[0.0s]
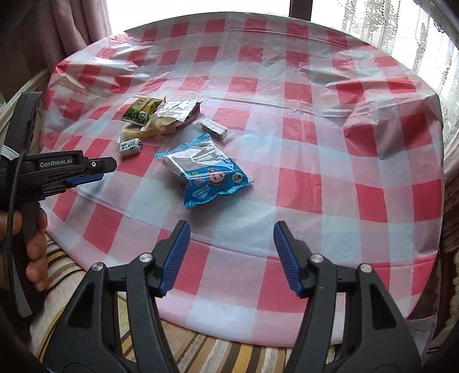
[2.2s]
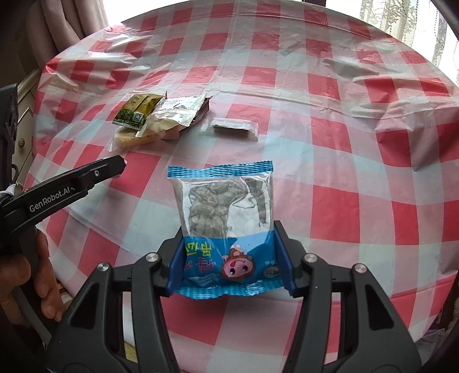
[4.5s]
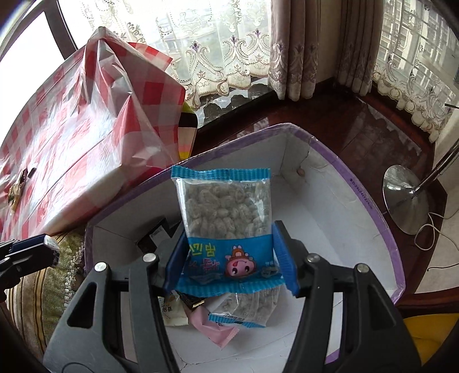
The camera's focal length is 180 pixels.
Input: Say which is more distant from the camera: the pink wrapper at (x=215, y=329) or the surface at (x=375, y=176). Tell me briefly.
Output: The surface at (x=375, y=176) sits farther back.
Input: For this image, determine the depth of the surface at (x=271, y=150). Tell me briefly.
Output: I'd estimate 23.0 centimetres.
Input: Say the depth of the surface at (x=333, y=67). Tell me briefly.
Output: 100.3 centimetres, roughly.
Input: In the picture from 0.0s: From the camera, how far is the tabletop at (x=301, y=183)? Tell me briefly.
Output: Its depth is about 20.4 centimetres.
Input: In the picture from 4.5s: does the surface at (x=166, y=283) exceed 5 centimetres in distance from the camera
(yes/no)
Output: yes
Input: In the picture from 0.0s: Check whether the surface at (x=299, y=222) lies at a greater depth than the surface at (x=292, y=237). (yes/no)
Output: yes
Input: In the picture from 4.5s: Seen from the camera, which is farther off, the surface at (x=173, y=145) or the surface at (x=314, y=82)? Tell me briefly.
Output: It would be the surface at (x=314, y=82).
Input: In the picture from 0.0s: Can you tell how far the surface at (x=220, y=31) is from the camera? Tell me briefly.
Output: It's about 35.6 centimetres away.
